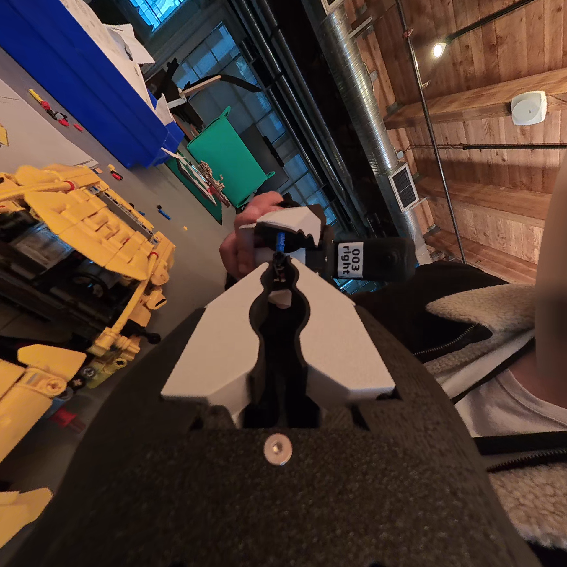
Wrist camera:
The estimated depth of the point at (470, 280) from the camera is 0.36 m.
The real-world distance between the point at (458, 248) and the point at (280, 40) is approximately 4.90 m.
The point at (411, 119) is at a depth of 3.21 m.
